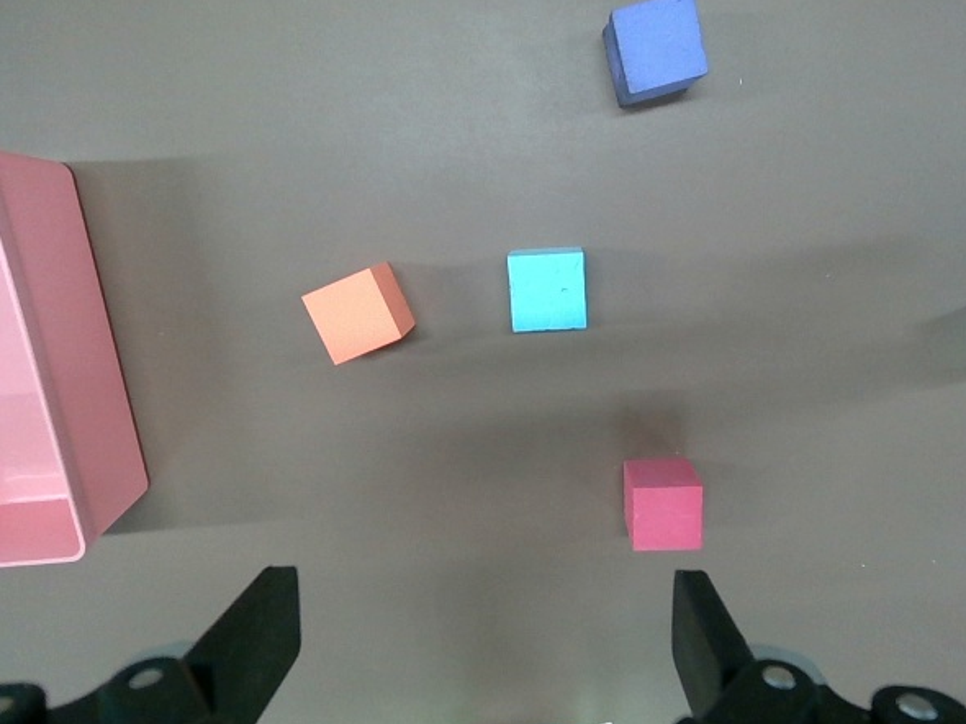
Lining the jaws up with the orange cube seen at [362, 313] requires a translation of 12.0 centimetres left and 5.7 centimetres up.
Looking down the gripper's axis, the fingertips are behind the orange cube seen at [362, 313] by 33.7 centimetres.
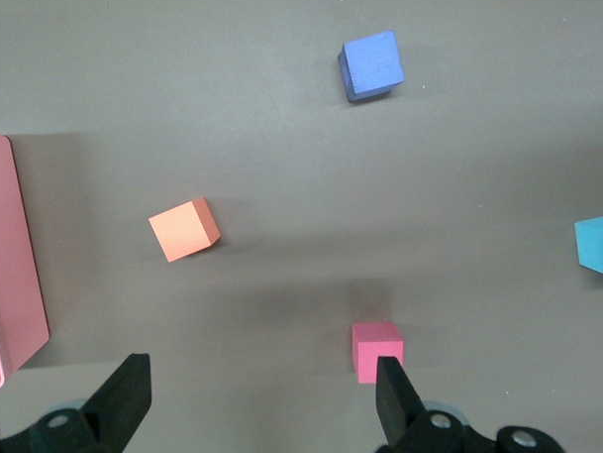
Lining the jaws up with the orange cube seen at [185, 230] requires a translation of 11.8 centimetres left and 2.1 centimetres up.
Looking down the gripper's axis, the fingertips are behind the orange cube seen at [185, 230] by 31.3 centimetres.
